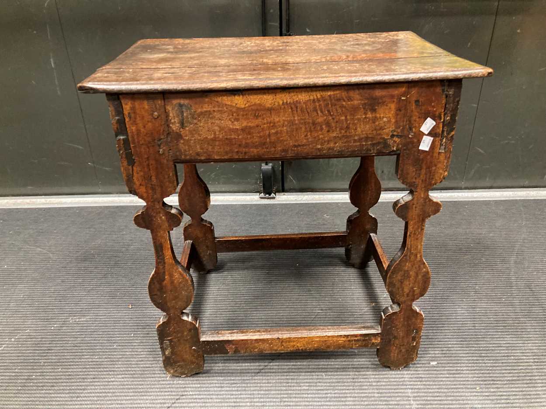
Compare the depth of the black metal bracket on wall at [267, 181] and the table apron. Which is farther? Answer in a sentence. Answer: Ranking the black metal bracket on wall at [267, 181] and the table apron by depth, the farther comes out as the black metal bracket on wall.
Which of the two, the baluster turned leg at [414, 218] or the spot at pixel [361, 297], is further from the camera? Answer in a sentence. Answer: Of the baluster turned leg at [414, 218] and the spot at pixel [361, 297], the one with the larger depth is the spot at pixel [361, 297].
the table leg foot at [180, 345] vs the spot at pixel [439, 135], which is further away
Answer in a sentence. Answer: Measured from the camera, the farther of the table leg foot at [180, 345] and the spot at pixel [439, 135] is the table leg foot at [180, 345].
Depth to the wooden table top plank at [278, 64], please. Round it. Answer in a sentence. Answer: The estimated depth of the wooden table top plank at [278, 64] from the camera is 0.90 metres.
